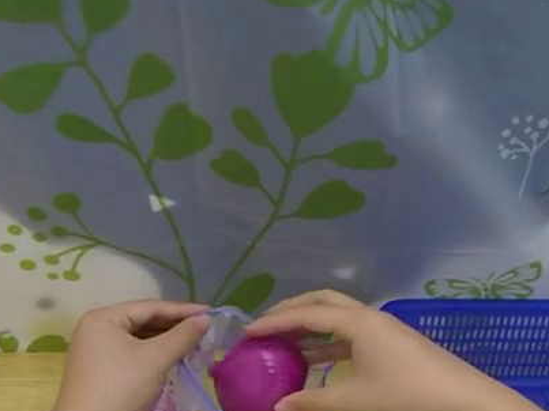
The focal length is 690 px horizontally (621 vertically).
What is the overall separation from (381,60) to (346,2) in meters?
0.054

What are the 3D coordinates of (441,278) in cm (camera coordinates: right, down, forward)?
(16.8, 8.3, 68.8)

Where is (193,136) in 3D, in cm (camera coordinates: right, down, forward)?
(-6.8, -6.3, 58.0)

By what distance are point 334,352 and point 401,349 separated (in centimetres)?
6.7

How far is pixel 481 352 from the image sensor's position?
74.7 centimetres

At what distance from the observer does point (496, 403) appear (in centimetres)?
37.4

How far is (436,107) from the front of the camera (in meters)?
0.583

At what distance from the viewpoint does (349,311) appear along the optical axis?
0.416m

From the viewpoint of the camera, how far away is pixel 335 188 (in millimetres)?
600

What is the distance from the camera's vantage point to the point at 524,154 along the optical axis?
62.6cm

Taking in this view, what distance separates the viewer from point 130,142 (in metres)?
0.582

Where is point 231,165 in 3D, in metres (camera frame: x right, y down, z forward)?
(-0.037, -0.037, 0.593)

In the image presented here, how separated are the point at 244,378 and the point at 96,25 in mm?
303

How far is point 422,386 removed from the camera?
38.6 centimetres

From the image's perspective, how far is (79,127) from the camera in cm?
56.9
